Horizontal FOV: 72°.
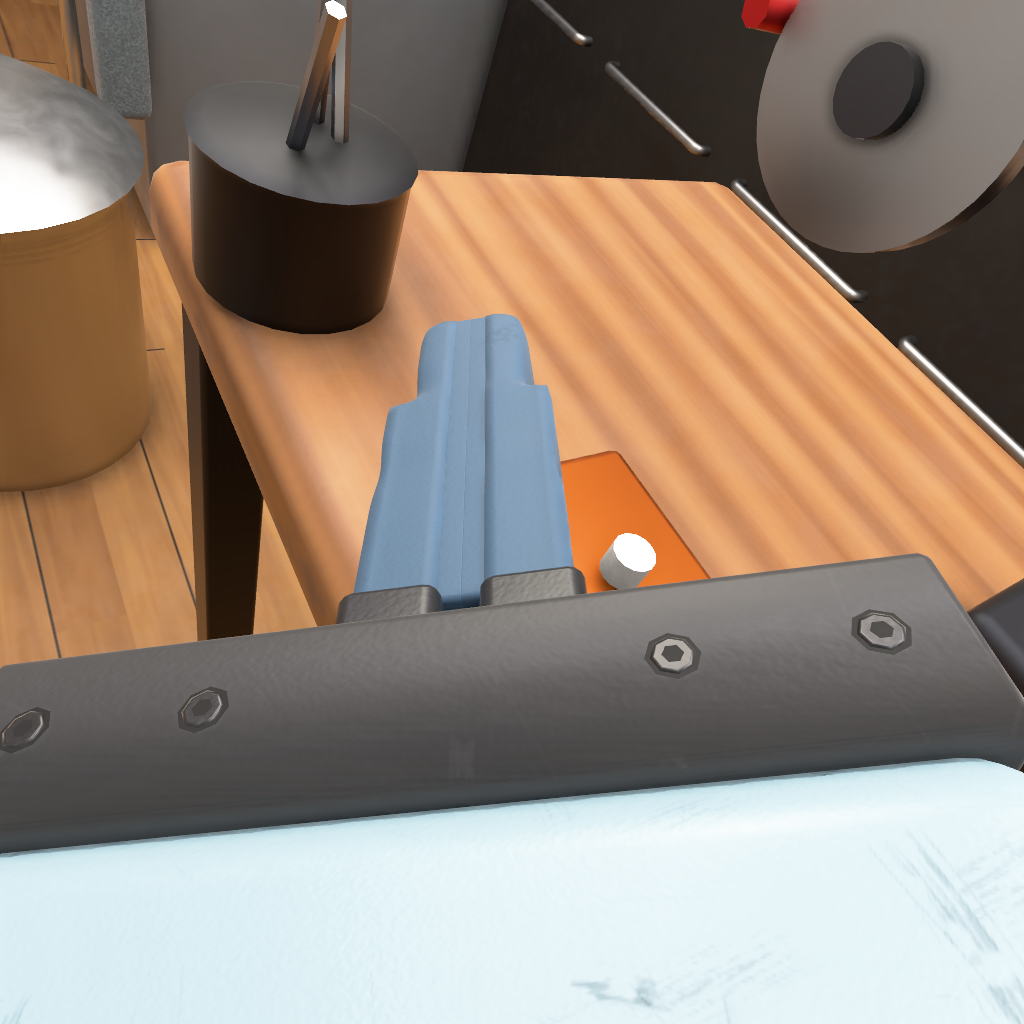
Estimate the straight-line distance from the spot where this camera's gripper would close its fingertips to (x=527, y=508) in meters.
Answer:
0.064

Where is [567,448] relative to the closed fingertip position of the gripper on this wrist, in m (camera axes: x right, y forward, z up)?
(0.034, 0.210, 0.004)

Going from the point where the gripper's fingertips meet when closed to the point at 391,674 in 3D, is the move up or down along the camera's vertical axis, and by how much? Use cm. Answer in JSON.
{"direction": "down", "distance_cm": 4.4}

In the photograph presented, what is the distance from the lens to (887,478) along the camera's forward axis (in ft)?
1.427

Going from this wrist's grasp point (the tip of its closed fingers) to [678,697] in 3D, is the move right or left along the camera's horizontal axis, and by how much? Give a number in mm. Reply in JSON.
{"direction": "right", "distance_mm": 20}

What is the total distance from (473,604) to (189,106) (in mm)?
323

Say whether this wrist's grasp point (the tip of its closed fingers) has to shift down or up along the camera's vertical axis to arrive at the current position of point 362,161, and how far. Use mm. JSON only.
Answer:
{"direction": "up", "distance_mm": 131}

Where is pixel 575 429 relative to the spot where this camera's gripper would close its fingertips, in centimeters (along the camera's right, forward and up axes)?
(3.9, 22.1, 1.5)

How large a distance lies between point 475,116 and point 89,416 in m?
1.125

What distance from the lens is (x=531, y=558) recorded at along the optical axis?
0.087 metres

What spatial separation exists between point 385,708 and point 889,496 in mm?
433

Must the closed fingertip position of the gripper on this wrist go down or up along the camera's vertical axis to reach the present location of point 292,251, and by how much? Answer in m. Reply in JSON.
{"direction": "up", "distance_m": 0.087}

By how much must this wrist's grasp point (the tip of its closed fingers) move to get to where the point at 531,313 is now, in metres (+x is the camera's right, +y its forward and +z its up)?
(0.018, 0.273, 0.090)

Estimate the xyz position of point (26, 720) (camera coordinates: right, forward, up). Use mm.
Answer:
(-46, 67, -20)

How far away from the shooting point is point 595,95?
4.318ft

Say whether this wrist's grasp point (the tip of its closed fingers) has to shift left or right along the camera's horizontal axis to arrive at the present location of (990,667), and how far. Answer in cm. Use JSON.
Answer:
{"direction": "right", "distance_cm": 4.4}

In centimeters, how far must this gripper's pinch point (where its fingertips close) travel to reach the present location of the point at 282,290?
21.9

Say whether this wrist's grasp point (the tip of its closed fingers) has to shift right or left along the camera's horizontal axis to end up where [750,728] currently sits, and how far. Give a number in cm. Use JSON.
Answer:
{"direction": "right", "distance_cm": 2.5}

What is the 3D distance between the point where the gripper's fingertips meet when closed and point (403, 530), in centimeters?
6.5

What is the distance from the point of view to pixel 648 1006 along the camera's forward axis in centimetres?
4.3
